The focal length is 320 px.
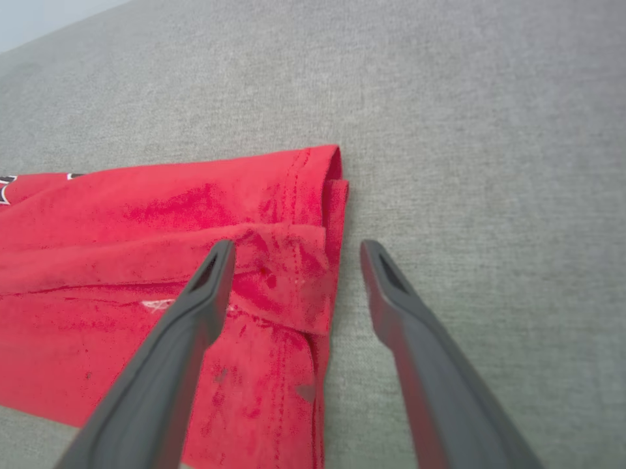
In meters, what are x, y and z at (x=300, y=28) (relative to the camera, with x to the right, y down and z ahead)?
(-0.008, -0.143, 0.216)

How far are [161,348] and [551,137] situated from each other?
171 mm

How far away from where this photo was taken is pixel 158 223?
162 millimetres

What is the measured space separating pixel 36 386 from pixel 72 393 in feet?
0.087

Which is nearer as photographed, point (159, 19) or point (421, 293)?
point (421, 293)

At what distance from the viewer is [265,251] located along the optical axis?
5.19 inches

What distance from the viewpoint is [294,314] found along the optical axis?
130 millimetres

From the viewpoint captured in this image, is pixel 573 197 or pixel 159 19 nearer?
pixel 573 197

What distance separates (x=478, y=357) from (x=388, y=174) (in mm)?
85

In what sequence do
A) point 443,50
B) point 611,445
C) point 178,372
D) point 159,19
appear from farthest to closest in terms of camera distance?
point 159,19 > point 443,50 > point 611,445 > point 178,372

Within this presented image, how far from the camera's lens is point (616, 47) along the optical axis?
155 millimetres

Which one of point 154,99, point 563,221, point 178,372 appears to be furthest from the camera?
point 154,99

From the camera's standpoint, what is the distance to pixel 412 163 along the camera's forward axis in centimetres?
15.2

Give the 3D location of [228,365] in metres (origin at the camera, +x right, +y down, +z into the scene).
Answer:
(-0.037, 0.056, 0.135)

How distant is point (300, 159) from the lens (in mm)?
146

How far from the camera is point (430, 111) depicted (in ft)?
0.531

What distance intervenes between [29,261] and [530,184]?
0.263 m

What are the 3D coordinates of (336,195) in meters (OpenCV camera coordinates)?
(0.010, -0.018, 0.145)

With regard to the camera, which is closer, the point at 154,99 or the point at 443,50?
the point at 443,50

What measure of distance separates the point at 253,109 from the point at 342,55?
6.3 centimetres

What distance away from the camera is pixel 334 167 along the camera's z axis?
0.494 ft

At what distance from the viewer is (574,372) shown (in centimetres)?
11.2
